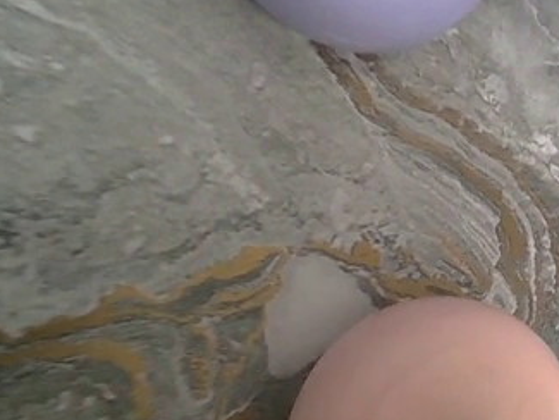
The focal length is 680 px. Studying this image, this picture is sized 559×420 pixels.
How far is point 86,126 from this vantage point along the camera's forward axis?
95 mm

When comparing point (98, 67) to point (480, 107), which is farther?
point (480, 107)

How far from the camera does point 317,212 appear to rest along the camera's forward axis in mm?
107

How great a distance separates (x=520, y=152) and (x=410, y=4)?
1.61 inches

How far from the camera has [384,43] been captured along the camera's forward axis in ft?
0.34

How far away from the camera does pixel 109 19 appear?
0.10m

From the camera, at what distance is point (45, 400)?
0.292 feet

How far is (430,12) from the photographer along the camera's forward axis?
0.10 metres

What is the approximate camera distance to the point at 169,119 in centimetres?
10.0

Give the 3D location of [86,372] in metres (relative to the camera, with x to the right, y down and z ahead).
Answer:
(-0.025, 0.022, 0.091)

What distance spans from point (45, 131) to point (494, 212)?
75 mm

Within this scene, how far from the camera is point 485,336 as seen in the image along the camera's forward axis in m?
0.09

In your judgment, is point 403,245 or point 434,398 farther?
point 403,245

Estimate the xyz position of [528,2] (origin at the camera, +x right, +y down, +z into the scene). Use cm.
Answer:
(4.8, -4.0, 13.0)

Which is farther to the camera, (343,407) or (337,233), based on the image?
(337,233)

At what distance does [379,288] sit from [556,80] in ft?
0.19

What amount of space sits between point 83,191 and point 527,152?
0.08m
